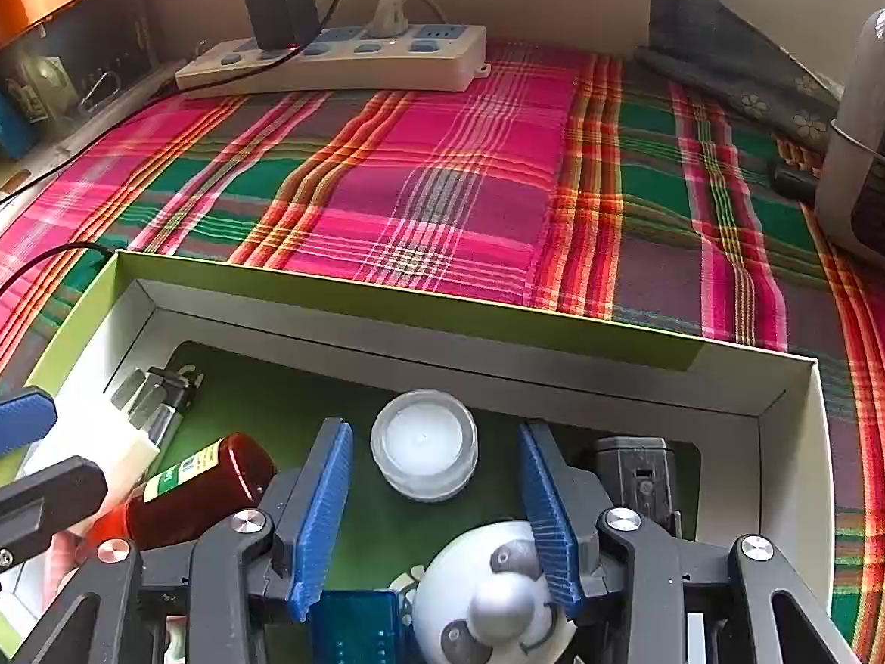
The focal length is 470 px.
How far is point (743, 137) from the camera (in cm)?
23.2
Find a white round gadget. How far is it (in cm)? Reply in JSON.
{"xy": [497, 607], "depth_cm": 8.2}
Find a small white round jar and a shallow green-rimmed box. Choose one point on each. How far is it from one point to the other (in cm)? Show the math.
Small white round jar: pixel (423, 445), depth: about 11.4 cm
Shallow green-rimmed box: pixel (401, 293), depth: about 12.4 cm
Gap in the image plane: about 3.9 cm
Depth gap = 12.4 - 11.4 = 1.0 cm
Distance = sqrt(gap in the image plane^2 + depth gap^2) = sqrt(3.9^2 + 1.0^2) = 4.0 cm
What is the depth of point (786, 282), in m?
0.160
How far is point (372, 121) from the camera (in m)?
0.258
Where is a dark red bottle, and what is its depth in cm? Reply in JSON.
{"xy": [198, 489], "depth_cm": 9.4}
